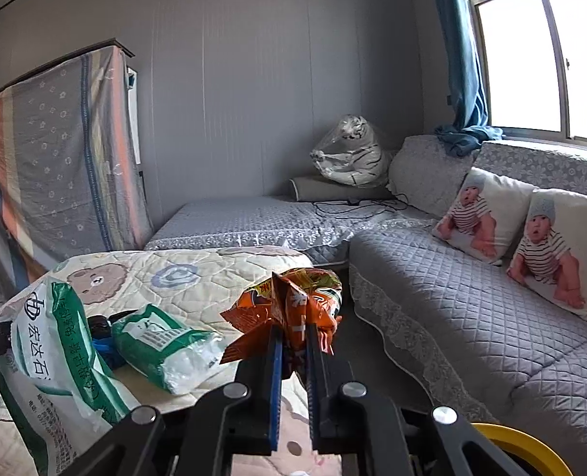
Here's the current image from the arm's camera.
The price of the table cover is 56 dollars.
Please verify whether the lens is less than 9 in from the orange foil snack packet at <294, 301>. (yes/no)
yes
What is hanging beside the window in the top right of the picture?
It is a blue curtain, gathered together.
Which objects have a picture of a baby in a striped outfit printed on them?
Two cushions
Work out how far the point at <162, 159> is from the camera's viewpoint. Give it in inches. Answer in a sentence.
The estimated depth of the point at <162, 159> from the camera is 79.1 in.
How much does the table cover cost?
The table cover costs 56 dollars.
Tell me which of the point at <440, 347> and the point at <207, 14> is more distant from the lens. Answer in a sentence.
Of the pair the point at <440, 347> and the point at <207, 14>, the one farther out is the point at <207, 14>.
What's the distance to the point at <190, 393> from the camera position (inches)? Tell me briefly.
The point at <190, 393> sits 10.8 in from the camera.
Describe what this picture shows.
A black gripper is in front of a crumpled, shiny packet over a table with a patterned cover and green and white packets, in a room with grey quilted seating and printed cushions.
